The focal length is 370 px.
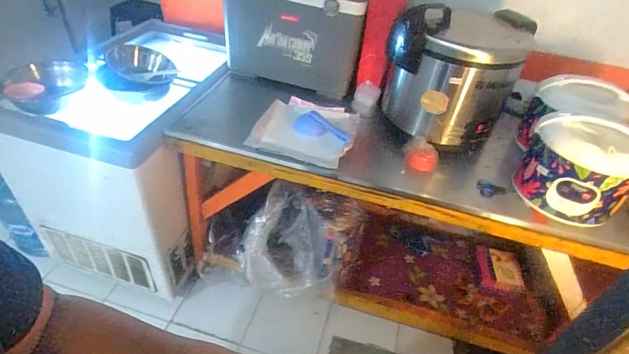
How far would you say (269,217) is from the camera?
4.569 feet

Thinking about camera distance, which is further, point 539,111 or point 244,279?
point 244,279

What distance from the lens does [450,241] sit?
1.367 meters

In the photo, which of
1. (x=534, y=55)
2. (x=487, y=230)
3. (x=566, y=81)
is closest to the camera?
(x=487, y=230)

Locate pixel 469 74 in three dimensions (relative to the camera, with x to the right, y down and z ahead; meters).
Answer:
(0.441, -0.292, 1.059)

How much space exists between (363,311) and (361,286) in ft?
0.532

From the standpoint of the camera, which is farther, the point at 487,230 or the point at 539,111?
the point at 539,111

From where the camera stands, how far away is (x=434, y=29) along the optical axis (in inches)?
45.86

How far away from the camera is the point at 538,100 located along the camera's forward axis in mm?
1237

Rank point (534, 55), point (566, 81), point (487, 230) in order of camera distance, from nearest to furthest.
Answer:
point (487, 230) < point (566, 81) < point (534, 55)

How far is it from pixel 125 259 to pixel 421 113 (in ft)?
3.992

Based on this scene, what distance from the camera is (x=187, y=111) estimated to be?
113.4 centimetres

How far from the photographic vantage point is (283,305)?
1487mm

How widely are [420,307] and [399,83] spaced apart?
0.919 metres

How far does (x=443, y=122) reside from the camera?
116.8cm

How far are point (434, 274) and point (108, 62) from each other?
54.28 inches

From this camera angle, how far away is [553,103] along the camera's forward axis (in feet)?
4.007

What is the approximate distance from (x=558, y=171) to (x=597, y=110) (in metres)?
0.411

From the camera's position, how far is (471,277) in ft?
4.783

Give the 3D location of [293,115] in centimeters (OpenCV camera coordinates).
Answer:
(-7.1, -20.9, 126.5)

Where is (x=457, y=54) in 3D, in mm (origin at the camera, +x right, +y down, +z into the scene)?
(415, -358, 1084)

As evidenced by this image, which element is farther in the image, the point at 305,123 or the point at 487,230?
the point at 305,123

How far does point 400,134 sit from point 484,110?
0.275 m
